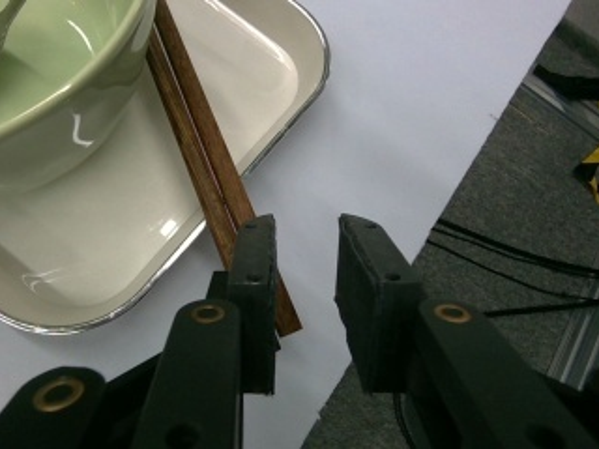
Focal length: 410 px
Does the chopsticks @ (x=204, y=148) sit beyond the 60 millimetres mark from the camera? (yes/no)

Yes

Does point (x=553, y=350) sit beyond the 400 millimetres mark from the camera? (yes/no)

Yes

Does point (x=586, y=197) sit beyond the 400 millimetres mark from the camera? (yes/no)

Yes

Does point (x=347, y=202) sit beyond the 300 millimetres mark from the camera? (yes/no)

No

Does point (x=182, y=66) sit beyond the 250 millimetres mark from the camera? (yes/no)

No

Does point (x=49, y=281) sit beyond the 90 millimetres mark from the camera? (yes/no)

Yes

